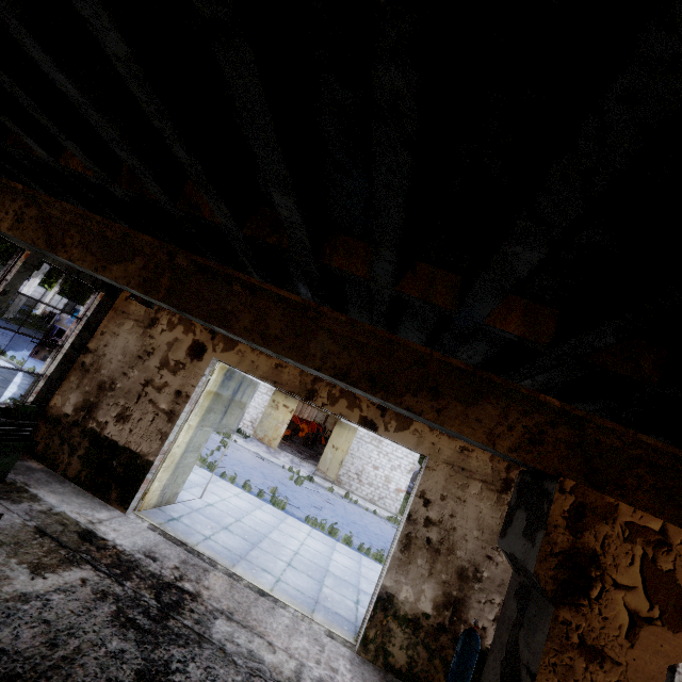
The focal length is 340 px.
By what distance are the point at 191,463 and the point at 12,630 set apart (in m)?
5.20

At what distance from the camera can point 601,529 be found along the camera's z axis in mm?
1863

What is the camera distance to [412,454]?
2502 cm

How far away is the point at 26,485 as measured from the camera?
6.89m

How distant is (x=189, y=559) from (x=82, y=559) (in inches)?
78.4

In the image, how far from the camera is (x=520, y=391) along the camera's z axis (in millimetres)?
2053

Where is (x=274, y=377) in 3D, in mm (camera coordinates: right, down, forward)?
(-1587, 876, 8125)

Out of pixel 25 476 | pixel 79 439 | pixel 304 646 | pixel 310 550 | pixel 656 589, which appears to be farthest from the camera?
pixel 310 550

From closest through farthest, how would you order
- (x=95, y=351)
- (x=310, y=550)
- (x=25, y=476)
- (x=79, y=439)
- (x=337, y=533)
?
1. (x=25, y=476)
2. (x=79, y=439)
3. (x=95, y=351)
4. (x=310, y=550)
5. (x=337, y=533)

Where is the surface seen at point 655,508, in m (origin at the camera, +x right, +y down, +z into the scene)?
(1.82, 0.97, 1.97)

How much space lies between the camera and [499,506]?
6980mm

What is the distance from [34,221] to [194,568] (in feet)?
22.2

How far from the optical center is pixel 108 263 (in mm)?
2732

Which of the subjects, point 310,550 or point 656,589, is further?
point 310,550

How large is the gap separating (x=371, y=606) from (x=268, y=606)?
204 cm

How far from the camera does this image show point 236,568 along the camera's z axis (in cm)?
767

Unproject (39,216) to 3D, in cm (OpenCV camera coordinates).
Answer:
(-252, -104, 286)

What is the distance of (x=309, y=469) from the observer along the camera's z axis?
24.5m

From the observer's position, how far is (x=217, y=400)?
364 inches

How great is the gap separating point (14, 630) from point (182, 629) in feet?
6.81

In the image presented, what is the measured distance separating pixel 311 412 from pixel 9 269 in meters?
71.1

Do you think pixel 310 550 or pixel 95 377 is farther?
pixel 310 550

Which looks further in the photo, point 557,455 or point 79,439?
point 79,439
